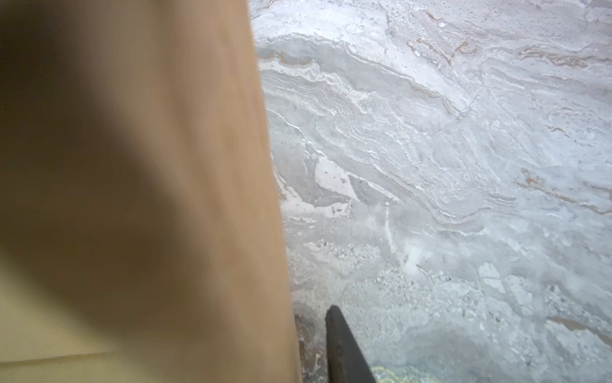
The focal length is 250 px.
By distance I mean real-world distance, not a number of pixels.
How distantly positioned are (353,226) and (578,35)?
254 millimetres

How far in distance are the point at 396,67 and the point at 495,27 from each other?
102 mm

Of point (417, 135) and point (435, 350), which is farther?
point (417, 135)

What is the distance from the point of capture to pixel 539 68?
207 mm

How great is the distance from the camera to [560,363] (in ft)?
0.478

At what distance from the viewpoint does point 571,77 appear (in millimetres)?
204

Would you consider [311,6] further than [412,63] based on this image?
Yes

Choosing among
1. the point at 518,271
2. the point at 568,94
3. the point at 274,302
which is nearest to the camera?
the point at 274,302

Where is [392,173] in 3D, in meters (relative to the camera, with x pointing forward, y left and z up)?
(0.179, -0.060, 0.013)

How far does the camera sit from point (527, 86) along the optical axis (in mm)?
201

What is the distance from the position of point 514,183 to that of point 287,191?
156 millimetres

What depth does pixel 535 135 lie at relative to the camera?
0.188 metres

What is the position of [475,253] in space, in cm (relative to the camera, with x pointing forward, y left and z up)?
(16.3, -10.5, -3.6)

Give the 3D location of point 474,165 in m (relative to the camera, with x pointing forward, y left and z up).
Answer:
(0.181, -0.118, 0.018)

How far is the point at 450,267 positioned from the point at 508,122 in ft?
0.382

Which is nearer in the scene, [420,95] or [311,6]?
[420,95]

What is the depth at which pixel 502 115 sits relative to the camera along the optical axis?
19.3 centimetres

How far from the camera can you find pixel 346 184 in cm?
17.6

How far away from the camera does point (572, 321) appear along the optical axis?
0.498 feet

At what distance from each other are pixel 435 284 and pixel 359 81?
0.484 feet

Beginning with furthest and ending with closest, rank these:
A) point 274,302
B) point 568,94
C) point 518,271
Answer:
point 568,94
point 518,271
point 274,302

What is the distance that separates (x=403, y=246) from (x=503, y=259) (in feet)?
0.199

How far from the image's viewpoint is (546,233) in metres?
0.167
